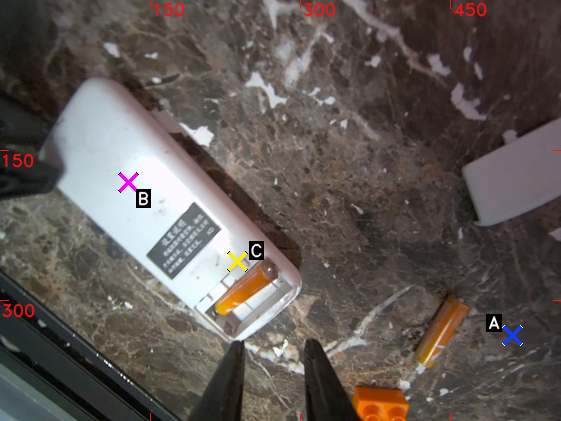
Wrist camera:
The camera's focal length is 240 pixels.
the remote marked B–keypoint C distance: 6.0 centimeters
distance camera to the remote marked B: 10.4 centimeters
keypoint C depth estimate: 11.3 centimeters
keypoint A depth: 14.7 centimeters
